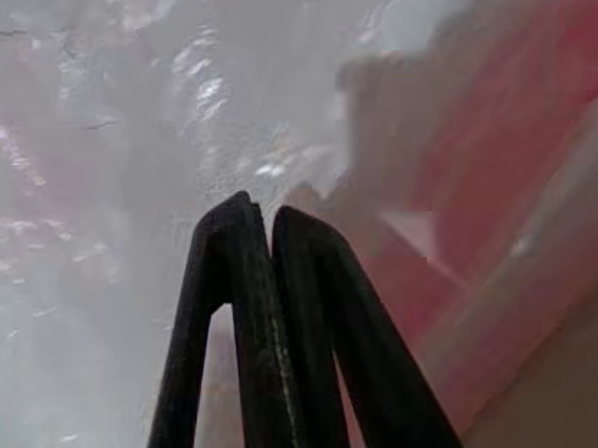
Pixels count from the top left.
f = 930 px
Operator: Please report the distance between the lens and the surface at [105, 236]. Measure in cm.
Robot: The surface at [105, 236] sits about 25 centimetres away.
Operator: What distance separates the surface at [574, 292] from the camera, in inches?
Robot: Looks like 10 inches.
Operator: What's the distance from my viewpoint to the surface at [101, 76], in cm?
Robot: About 25 centimetres.
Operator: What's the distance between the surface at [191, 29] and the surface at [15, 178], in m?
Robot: The distance is about 0.06 metres.
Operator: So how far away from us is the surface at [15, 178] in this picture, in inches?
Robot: It's about 10 inches away.
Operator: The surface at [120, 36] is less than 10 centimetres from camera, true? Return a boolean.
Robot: False
